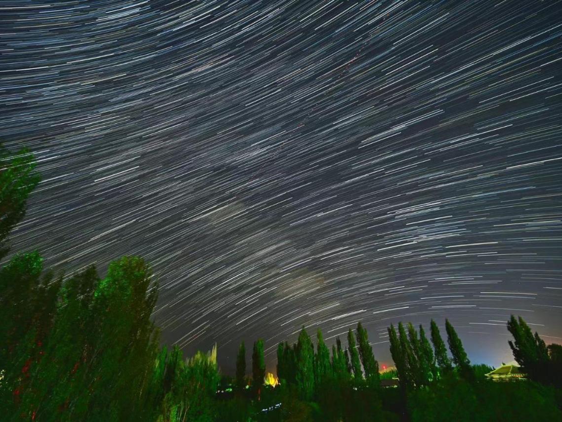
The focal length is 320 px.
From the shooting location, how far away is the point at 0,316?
9.75 meters

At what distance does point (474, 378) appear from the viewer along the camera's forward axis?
33.8m

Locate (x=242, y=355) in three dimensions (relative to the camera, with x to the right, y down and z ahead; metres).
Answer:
(-5.10, 18.82, 40.94)

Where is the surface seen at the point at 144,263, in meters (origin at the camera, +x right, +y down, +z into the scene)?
(-7.49, 2.86, 16.90)

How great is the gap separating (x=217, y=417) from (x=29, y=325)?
17955 millimetres

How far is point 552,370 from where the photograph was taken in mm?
29543

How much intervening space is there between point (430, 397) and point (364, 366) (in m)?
27.4

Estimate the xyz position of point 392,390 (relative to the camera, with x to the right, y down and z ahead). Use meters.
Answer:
(11.49, 18.59, 33.19)

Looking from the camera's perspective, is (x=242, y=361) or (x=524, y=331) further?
(x=242, y=361)

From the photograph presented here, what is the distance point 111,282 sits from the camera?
1511 centimetres

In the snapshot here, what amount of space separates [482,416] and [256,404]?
64.2ft

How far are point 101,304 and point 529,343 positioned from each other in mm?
38651

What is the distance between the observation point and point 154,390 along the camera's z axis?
18999 millimetres

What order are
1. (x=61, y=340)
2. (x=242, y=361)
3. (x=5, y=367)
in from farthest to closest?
(x=242, y=361) > (x=61, y=340) > (x=5, y=367)

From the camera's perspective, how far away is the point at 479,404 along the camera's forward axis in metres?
15.4

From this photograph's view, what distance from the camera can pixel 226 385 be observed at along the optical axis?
43.9m

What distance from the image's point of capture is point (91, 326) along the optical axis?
1344 centimetres

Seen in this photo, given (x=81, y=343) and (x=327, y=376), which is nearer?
(x=81, y=343)

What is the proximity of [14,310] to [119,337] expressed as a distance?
4.40 meters

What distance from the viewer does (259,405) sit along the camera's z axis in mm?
27686

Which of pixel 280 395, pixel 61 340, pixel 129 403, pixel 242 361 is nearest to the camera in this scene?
pixel 61 340

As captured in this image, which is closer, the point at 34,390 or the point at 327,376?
the point at 34,390

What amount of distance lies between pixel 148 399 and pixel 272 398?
1386 centimetres
